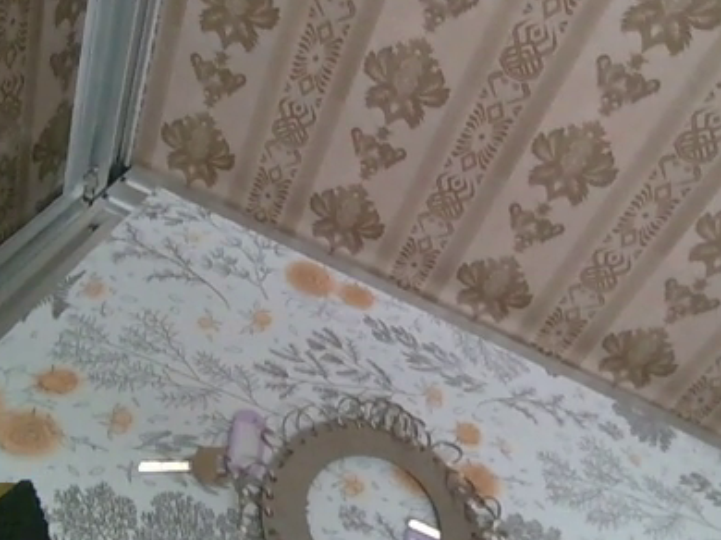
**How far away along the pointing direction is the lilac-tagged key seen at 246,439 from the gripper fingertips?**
Around 281 mm to go.

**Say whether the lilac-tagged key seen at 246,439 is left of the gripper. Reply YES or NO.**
YES.

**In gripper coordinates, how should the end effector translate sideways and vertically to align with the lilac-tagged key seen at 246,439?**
Move the gripper 87 mm left and 231 mm down.

